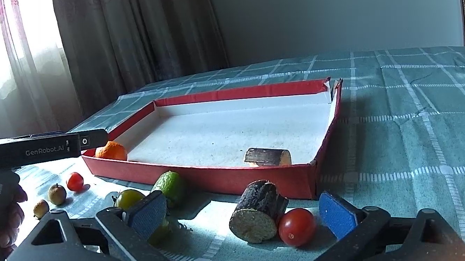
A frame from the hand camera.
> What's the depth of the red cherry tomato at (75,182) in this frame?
About 29.5 centimeters.
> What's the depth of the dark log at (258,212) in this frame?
About 16.4 centimeters.
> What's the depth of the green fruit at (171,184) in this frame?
About 22.3 centimeters.
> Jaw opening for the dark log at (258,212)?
About 3.0 centimeters.
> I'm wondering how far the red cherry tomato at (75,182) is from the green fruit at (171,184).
About 17.7 centimeters.
